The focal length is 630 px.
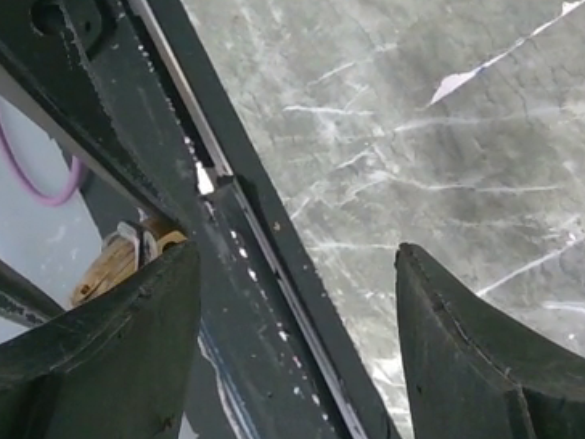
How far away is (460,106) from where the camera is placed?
0.854 feet

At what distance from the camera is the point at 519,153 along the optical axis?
0.25 m

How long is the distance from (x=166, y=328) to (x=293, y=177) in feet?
0.71

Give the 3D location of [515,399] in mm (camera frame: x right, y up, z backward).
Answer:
(22, -18, -62)

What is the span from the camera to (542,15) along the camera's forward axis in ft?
0.76

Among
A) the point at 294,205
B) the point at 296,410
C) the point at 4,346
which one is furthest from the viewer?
the point at 296,410

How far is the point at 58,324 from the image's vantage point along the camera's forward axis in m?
0.10

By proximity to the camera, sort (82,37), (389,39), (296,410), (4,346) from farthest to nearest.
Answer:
(82,37) > (296,410) > (389,39) > (4,346)

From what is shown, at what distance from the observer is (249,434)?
15.38 inches

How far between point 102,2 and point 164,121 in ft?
0.29

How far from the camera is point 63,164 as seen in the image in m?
0.46

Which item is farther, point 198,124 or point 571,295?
point 198,124

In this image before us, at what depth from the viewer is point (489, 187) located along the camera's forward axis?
26.1 cm

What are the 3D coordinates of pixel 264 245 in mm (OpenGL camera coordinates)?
(-16, -14, -362)

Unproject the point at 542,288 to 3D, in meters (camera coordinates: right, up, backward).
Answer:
(0.103, -0.028, -0.257)

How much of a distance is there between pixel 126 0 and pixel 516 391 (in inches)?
14.78

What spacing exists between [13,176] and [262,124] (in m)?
0.27

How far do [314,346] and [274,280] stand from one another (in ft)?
0.14

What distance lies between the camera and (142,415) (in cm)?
10.4

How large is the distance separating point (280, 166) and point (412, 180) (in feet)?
0.26

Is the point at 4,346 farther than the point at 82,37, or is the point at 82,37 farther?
the point at 82,37

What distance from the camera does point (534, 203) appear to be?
250mm

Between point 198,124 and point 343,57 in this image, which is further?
point 198,124
